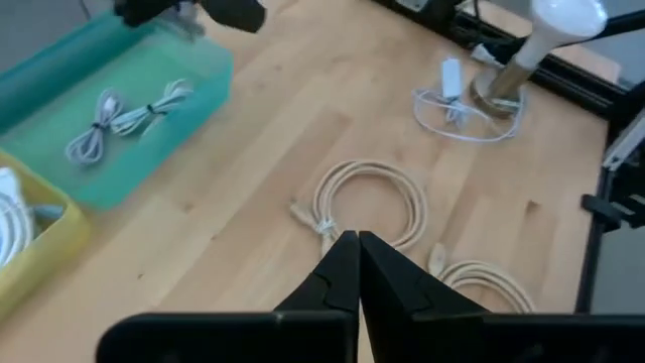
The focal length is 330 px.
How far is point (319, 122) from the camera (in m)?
0.485
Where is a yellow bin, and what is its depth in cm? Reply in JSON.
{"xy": [56, 245], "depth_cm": 32.0}
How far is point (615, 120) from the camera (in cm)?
56.5
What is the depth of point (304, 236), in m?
0.401
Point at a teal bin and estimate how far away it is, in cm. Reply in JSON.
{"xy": [111, 55], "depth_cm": 47.0}
